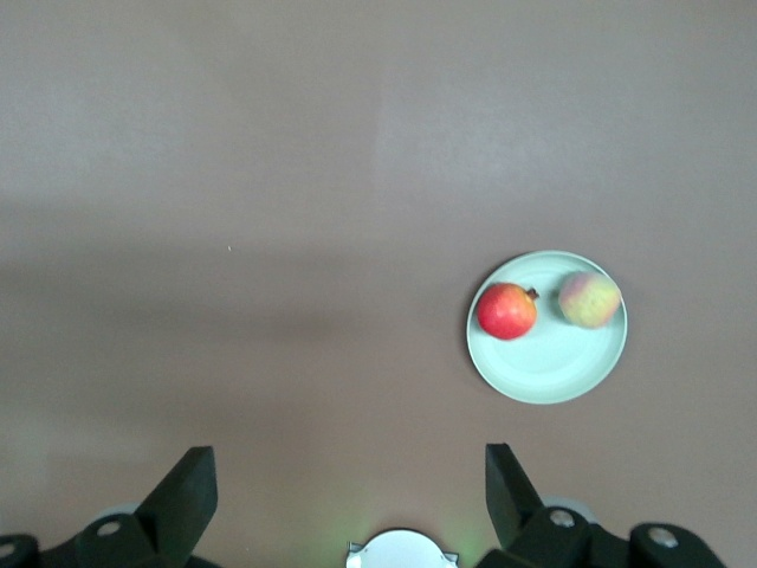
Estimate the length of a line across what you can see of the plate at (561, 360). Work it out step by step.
Actual size ≈ 22.7 cm
Edge pixels: (467, 327), (627, 327)
Size in pixels = 627 − 467 = 160 px
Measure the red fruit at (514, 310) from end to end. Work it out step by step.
Actual size ≈ 7.7 cm
Edge pixels: (477, 309), (536, 312)
Size in pixels = √((536 − 477)² + (312 − 309)²) = 59 px
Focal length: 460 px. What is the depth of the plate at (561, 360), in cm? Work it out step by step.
Depth = focal length × actual size ÷ size in pixels = 460 × 22.7 ÷ 160 = 65.3 cm
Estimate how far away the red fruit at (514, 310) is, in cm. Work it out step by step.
Depth = focal length × actual size ÷ size in pixels = 460 × 7.7 ÷ 59 = 60.0 cm
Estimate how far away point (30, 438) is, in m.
0.759
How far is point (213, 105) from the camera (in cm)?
63.6
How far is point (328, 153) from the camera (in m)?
0.640
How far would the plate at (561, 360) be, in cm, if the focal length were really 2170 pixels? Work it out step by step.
Depth = focal length × actual size ÷ size in pixels = 2170 × 22.7 ÷ 160 = 307.9 cm
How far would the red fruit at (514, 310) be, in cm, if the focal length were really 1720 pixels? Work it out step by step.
Depth = focal length × actual size ÷ size in pixels = 1720 × 7.7 ÷ 59 = 224.5 cm
